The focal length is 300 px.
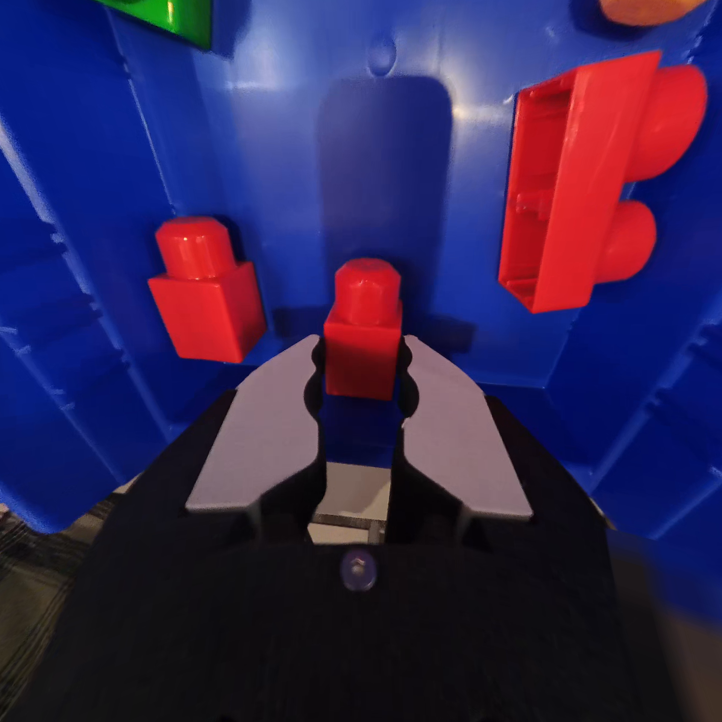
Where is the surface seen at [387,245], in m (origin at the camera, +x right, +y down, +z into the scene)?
(0.011, -0.050, 0.131)

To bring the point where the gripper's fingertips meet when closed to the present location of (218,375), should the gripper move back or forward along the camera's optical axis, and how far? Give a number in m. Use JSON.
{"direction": "forward", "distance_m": 0.031}

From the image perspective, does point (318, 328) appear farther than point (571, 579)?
Yes

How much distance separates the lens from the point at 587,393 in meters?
0.13

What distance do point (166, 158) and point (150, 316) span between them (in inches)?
2.54

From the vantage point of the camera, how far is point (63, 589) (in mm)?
309

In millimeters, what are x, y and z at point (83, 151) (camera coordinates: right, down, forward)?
(-90, -68, 99)

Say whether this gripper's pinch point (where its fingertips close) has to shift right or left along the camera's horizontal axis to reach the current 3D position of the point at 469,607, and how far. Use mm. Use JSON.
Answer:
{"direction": "right", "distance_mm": 16}

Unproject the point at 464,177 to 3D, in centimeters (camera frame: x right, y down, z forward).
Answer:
(3.9, -6.9, 11.3)

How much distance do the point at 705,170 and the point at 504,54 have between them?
67 mm

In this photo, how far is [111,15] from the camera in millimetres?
100

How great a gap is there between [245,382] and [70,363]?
0.208 ft

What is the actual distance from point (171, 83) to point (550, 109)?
130mm

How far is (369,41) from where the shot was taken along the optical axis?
9.7 cm

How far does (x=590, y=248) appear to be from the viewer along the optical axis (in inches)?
3.63

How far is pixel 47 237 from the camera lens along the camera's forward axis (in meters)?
0.09

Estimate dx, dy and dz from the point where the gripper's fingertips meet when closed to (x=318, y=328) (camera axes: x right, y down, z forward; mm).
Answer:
(-23, -8, 17)

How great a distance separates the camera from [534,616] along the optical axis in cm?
4.5

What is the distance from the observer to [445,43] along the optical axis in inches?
3.72

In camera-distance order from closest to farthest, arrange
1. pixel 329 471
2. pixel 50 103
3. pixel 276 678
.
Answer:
pixel 276 678 < pixel 50 103 < pixel 329 471

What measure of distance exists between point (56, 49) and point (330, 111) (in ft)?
0.27

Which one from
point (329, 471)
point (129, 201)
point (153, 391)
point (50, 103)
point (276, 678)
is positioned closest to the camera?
point (276, 678)

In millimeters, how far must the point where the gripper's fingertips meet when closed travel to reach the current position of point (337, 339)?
22

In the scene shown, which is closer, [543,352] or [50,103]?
[50,103]

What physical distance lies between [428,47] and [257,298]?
113mm

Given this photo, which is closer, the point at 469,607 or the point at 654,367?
the point at 469,607

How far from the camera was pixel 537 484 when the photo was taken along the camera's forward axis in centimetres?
6.8
